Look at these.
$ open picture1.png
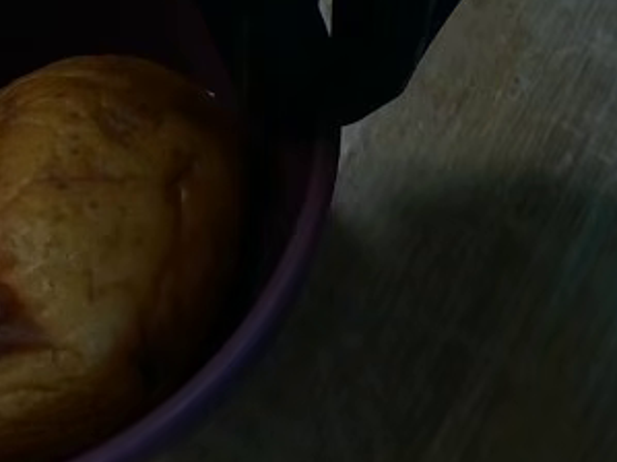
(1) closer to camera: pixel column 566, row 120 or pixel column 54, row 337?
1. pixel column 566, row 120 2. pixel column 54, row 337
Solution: 2
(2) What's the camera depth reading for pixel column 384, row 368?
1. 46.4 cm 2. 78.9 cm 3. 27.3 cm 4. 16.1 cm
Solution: 4
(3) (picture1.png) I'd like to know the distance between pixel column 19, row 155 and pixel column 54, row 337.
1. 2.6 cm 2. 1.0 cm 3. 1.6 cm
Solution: 1
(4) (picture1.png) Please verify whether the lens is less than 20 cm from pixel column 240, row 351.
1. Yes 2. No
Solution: 1
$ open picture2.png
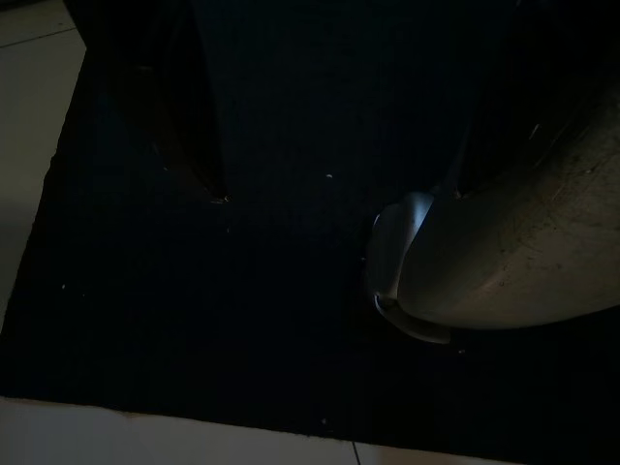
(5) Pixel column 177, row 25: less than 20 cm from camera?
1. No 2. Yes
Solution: 2
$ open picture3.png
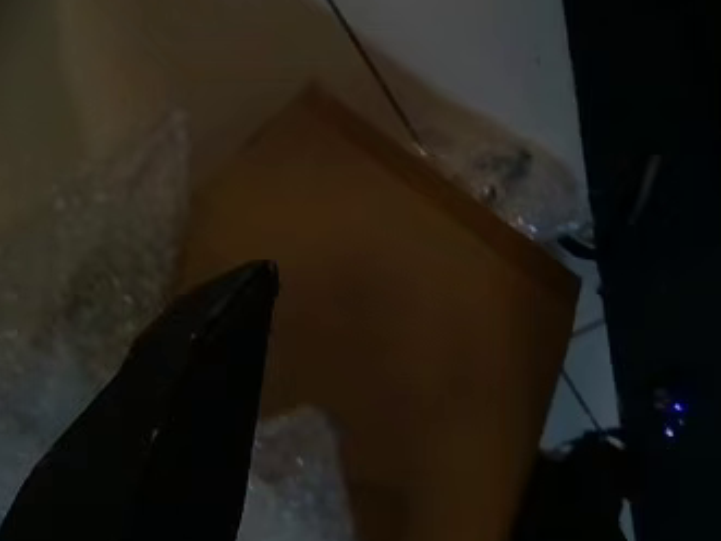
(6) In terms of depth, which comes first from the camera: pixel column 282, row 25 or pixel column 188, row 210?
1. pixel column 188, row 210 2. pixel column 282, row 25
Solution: 1
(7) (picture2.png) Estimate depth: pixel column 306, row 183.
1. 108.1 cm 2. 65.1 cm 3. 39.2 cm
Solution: 2
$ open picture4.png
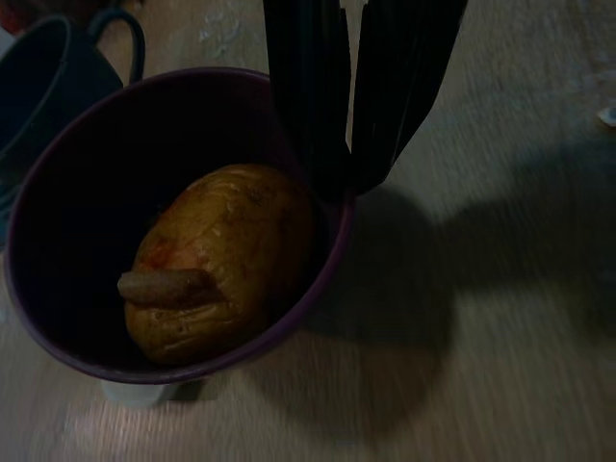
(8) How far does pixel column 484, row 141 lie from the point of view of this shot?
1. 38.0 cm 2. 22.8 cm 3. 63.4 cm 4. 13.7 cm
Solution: 4
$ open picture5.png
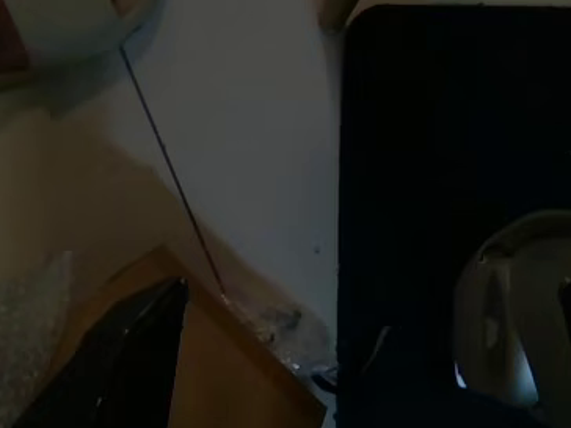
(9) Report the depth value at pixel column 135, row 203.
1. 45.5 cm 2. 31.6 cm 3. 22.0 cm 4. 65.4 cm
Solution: 4
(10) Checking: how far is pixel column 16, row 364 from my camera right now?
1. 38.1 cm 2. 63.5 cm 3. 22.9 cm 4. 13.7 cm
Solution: 1
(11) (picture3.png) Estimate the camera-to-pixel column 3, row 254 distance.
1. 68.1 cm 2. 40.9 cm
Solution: 2
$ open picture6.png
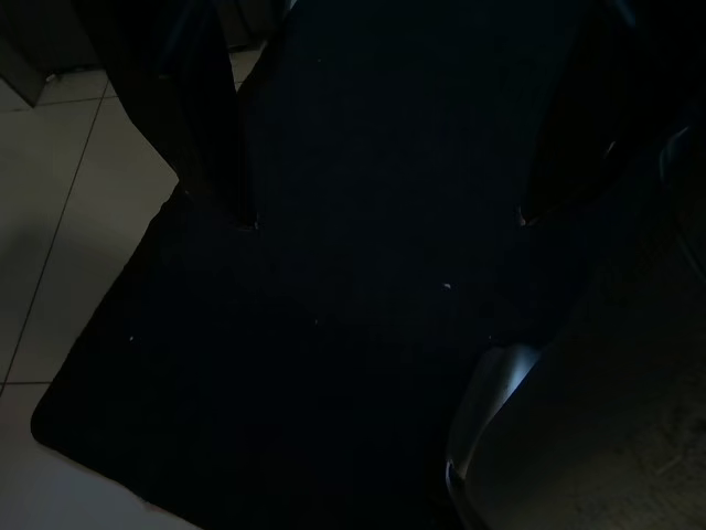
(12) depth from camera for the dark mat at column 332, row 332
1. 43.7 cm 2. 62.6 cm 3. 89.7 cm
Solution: 2
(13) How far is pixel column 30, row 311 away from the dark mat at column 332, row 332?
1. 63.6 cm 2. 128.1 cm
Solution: 1
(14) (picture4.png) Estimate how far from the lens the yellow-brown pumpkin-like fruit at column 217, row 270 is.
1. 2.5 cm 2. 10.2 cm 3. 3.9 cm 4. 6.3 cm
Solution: 2
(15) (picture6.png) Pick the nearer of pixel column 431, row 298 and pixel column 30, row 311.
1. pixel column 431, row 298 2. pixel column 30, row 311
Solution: 1
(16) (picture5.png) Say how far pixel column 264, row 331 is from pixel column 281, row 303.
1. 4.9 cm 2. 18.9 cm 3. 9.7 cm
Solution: 1
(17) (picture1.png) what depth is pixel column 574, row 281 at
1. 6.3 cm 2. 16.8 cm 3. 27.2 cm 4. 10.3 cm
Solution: 2
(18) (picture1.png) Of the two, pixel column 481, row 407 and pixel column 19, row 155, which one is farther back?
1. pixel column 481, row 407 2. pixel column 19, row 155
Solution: 1
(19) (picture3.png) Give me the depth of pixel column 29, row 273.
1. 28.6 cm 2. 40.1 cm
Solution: 2
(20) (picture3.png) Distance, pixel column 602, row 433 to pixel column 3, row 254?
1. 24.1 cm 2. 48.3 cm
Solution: 2
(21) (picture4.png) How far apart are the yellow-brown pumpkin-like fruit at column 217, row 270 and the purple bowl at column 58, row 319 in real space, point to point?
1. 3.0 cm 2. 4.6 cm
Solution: 2
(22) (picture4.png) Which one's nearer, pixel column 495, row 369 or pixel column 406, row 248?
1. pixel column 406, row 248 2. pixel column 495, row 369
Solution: 2
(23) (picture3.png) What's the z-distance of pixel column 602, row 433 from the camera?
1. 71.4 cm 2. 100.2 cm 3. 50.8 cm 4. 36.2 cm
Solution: 1
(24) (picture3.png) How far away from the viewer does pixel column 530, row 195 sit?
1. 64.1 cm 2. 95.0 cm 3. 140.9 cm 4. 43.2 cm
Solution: 1
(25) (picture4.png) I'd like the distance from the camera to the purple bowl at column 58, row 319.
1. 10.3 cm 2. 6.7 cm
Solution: 1
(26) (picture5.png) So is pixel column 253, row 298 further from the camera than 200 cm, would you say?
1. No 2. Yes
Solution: 1
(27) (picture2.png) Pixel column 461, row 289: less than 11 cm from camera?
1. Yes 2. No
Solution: 2
